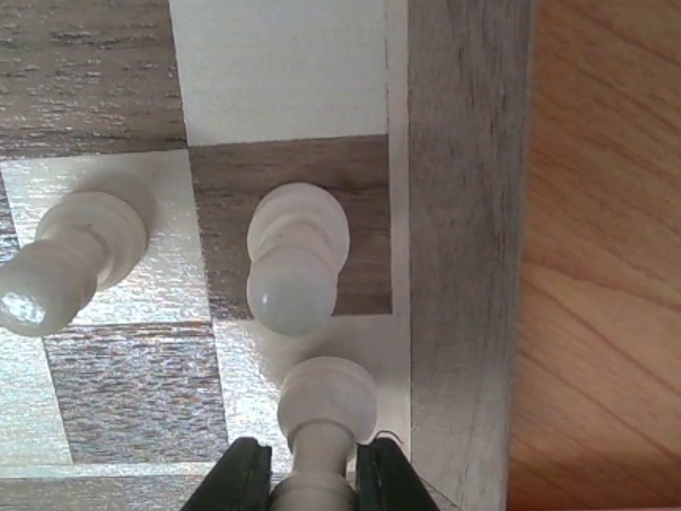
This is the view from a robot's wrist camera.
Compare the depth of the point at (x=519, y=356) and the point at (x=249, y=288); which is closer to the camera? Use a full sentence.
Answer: Looking at the point at (x=519, y=356) and the point at (x=249, y=288), the camera sits closer to the point at (x=249, y=288).
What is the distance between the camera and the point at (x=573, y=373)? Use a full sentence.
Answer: The camera sees the point at (x=573, y=373) at a depth of 13.8 cm.
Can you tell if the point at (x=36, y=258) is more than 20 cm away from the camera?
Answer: No.
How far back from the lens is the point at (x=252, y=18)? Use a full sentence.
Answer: The depth of the point at (x=252, y=18) is 8.7 cm.
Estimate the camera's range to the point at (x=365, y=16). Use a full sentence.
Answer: From the viewpoint of this photo, the point at (x=365, y=16) is 8.7 cm away.
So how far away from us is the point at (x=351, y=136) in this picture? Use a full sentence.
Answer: The point at (x=351, y=136) sits 9.3 cm from the camera.
